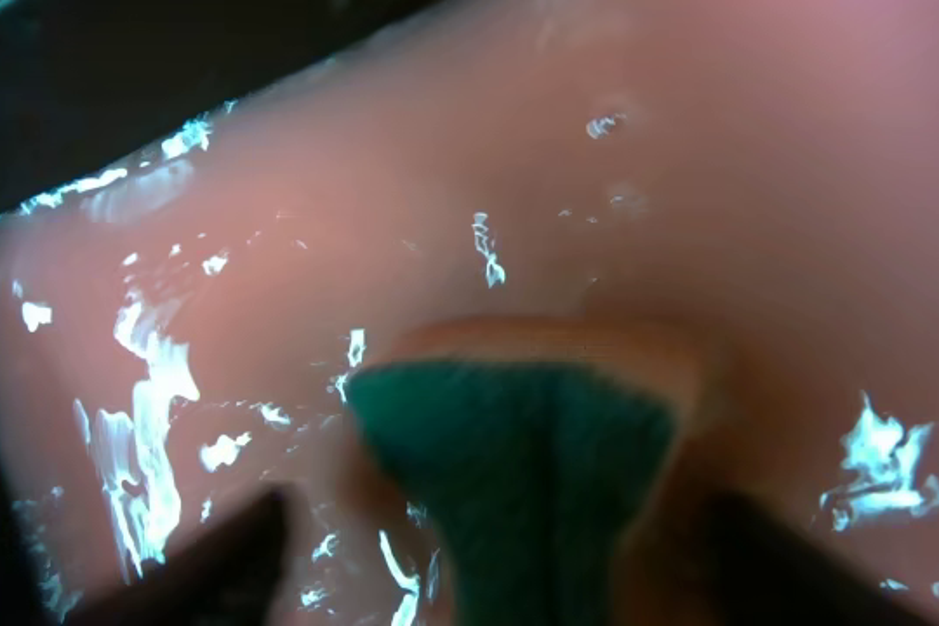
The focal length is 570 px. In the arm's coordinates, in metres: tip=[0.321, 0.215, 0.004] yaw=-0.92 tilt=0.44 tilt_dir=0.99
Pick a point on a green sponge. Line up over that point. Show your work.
Green sponge: at (520, 444)
Spot straight below the gripper: (497, 513)
Gap right in the picture ≈ 0.005 m
Gap up in the picture ≈ 0.015 m
Picture right, in the arm's axes = (cos(yaw), sin(yaw)) = (cos(-0.92), sin(-0.92)) = (0.606, -0.796)
Picture up, in the arm's axes = (-sin(yaw), cos(yaw)) = (0.796, 0.606)
Move = gap right · picture right + gap up · picture up = 0.005 · (0.606, -0.796) + 0.015 · (0.796, 0.606) = (0.015, 0.005) m
Target = tip + move = (0.321, 0.215) + (0.015, 0.005) = (0.336, 0.220) m
Length of the move = √(0.015² + 0.005²) = 0.016 m
Lined up before moving (within 0.02 m)? 0.016 < 0.02, so yes
